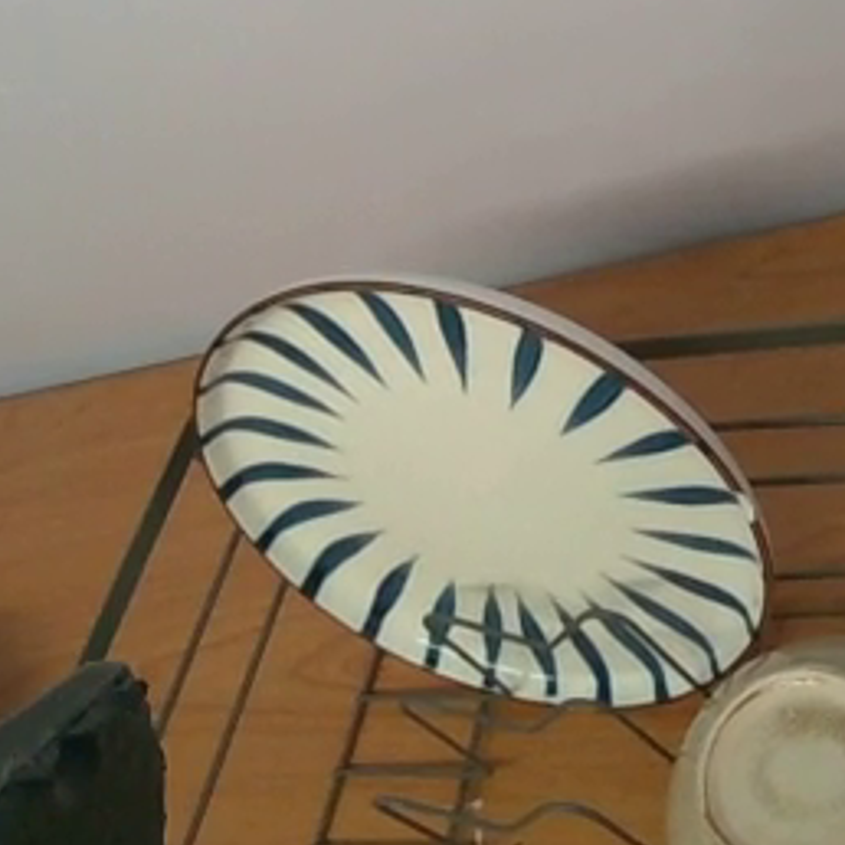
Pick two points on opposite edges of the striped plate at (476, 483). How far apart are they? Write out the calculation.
Actual size ≈ 19.7 cm
Edge pixels: (209, 352), (757, 625)
Apparent size = √((757 - 209)² + (625 - 352)²) = 612 px
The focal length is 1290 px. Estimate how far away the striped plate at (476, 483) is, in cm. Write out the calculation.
Depth = focal length · actual size / apparent size = 1290 · 19.7 / 612 = 41.5 cm
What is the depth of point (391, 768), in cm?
49.4
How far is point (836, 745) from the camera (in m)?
0.339
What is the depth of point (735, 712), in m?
0.360
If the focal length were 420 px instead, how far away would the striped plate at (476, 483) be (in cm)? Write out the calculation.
Depth = focal length · actual size / apparent size = 420 · 19.7 / 612 = 13.5 cm
